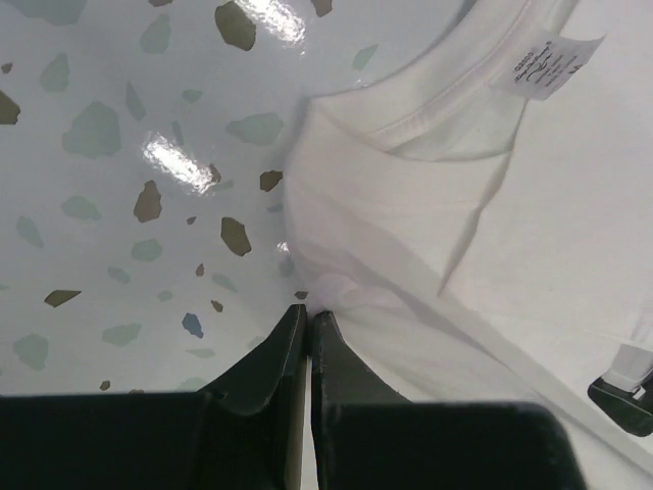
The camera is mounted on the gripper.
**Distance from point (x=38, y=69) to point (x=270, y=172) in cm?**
10.2 centimeters

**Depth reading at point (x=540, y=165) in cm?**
19.5 centimeters

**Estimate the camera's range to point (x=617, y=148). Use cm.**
19.6 centimeters

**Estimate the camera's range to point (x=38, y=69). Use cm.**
16.1 centimeters

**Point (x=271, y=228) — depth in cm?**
19.5 centimeters

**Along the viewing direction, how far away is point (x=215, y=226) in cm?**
19.2 centimeters

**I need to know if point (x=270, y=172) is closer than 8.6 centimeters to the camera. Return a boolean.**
false

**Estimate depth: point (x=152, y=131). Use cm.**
17.3 centimeters

